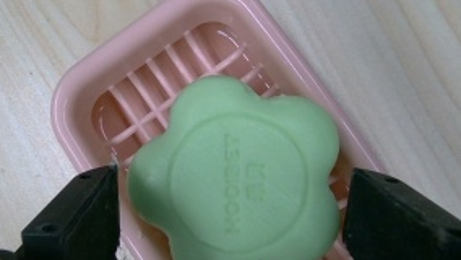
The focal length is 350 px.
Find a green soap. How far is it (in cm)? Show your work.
Pixel: (229, 189)
Edges: (129, 183), (327, 183)
Size in the image = 327 - 129 = 198 px
True size ≈ 5.7 cm
Depth = focal length × true size / size in the image = 350 × 5.7 / 198 = 10.1 cm
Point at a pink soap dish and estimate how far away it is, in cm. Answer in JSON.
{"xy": [211, 33], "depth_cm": 13.0}
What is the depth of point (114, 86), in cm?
13.2
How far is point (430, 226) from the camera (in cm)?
6.5
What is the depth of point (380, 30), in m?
0.147
